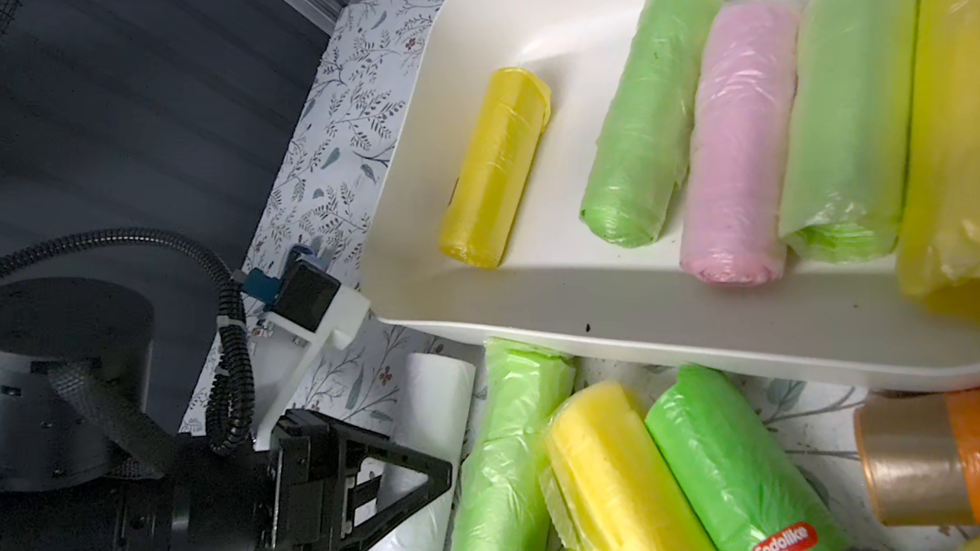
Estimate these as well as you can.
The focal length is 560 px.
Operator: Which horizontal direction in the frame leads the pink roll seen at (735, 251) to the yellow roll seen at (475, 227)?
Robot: Left.
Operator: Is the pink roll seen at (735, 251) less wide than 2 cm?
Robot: No.
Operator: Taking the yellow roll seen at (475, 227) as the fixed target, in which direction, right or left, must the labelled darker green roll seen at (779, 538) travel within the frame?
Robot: Left.
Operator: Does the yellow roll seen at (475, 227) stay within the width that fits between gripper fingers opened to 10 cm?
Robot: Yes.
